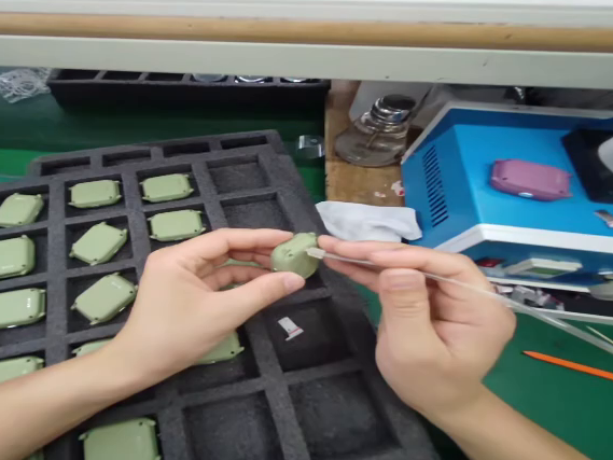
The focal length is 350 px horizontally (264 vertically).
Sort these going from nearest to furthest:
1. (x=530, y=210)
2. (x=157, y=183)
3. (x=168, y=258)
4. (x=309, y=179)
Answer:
(x=168, y=258), (x=530, y=210), (x=157, y=183), (x=309, y=179)

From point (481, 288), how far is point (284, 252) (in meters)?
0.10

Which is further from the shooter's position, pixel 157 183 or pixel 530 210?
pixel 157 183

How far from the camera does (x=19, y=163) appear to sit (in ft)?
1.34

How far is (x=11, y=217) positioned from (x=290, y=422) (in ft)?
1.06

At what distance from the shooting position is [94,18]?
192 mm

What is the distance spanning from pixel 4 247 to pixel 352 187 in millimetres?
369

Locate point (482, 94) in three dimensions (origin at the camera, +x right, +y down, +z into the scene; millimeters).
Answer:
(230, -244, 532)

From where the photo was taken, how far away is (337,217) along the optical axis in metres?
0.39

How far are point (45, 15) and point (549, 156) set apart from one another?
0.40 metres

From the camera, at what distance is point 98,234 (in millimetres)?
286

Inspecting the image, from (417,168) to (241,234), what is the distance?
0.863 ft

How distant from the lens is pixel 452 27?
22.8 centimetres

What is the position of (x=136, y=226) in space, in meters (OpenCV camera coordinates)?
(-0.154, -0.003, 0.291)

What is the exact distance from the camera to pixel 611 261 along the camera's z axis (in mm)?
341

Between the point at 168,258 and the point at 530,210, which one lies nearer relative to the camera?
the point at 168,258

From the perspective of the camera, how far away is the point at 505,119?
0.35 metres

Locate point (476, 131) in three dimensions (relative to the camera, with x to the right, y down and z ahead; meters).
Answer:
(0.141, -0.114, 0.340)

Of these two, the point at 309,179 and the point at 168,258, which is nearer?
the point at 168,258

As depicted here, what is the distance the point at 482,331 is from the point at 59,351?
27.1 centimetres

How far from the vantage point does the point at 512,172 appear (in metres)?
0.30

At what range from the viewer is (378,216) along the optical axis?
0.38 meters

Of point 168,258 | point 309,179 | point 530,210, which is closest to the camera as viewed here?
point 168,258
